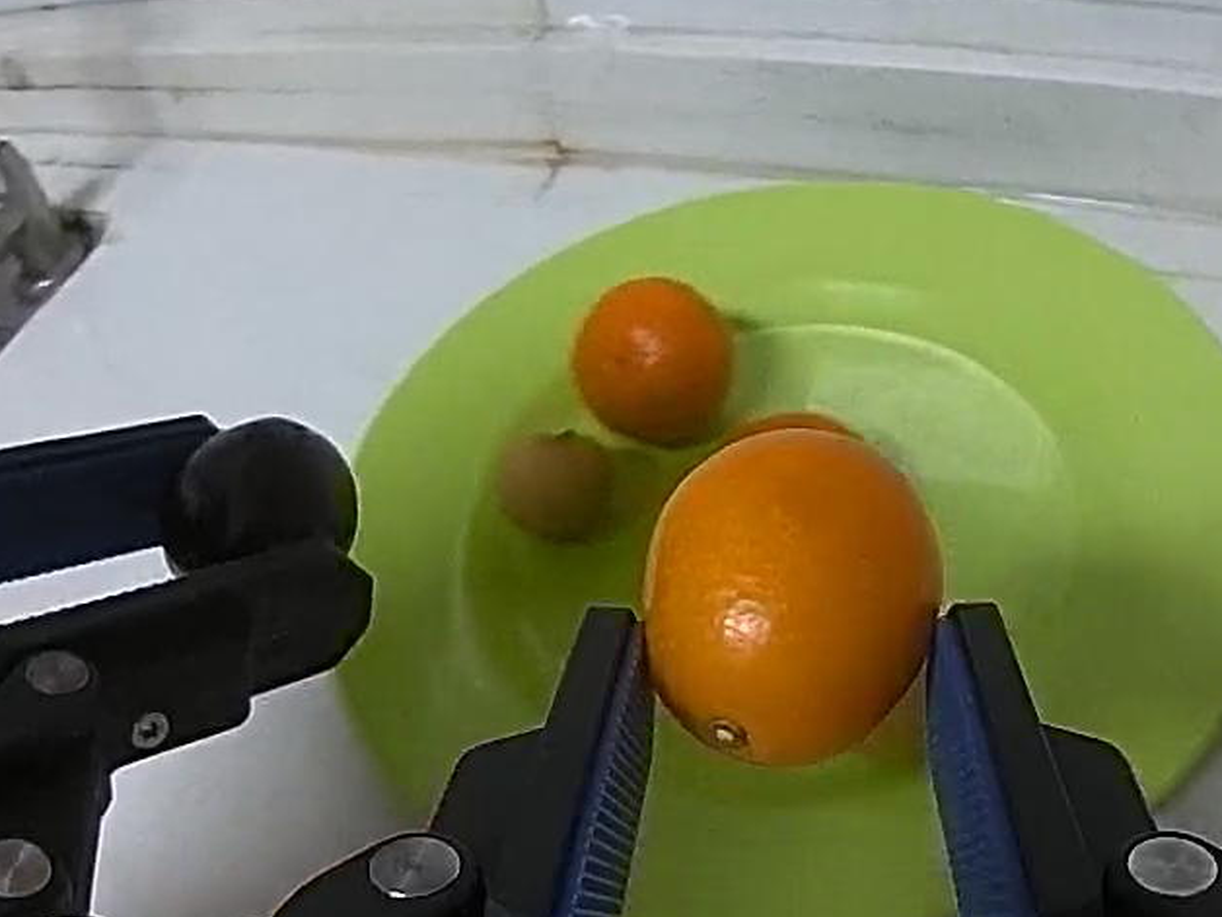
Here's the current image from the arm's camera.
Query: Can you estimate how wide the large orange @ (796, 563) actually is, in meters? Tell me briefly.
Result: Width-wise, the large orange @ (796, 563) comes in at 0.028 m.
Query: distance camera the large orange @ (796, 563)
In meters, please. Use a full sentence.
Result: In camera coordinates, the large orange @ (796, 563) has a depth of 0.107 m.
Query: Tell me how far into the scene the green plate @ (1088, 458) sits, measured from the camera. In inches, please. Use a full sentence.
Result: The camera sees the green plate @ (1088, 458) at a depth of 10.7 in.
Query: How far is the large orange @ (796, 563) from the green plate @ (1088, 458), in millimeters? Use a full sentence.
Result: The segment joining the large orange @ (796, 563) and the green plate @ (1088, 458) has a length of 180 mm.
